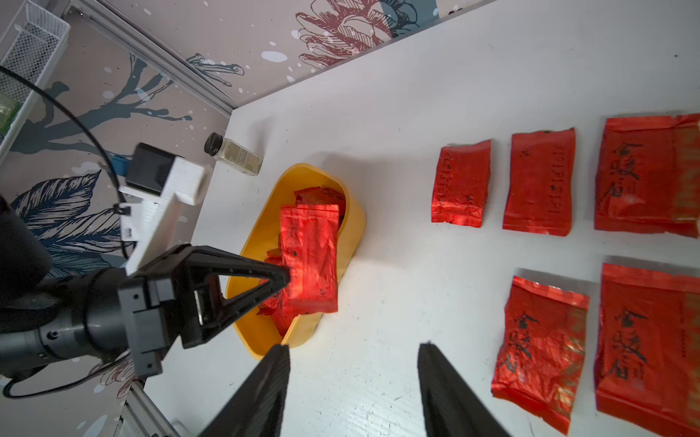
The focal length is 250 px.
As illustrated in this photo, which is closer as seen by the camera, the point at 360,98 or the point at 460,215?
the point at 460,215

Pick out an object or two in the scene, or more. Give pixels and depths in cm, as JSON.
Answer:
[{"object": "sixth sachet", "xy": [310, 256], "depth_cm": 23.1}, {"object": "yellow plastic storage box", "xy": [265, 227], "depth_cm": 40.7}]

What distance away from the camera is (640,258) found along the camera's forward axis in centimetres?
20.3

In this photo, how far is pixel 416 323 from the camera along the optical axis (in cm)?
28.1

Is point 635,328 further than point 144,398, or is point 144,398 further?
point 144,398

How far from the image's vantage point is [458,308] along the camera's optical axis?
10.33 inches

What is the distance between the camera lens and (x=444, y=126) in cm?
33.5

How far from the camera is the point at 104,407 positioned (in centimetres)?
56.6

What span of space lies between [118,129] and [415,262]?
723 mm

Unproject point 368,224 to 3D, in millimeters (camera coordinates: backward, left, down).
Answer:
(-357, -25, 12)

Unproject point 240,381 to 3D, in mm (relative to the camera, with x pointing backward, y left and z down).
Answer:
(-408, 185, 257)

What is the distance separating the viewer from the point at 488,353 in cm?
23.9

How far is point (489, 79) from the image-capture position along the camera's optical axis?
31.8cm

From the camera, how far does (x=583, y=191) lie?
0.768ft

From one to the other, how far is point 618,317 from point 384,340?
0.689 feet

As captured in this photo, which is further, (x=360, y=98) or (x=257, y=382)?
(x=360, y=98)

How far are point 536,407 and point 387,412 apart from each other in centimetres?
14.6

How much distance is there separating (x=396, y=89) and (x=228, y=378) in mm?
540
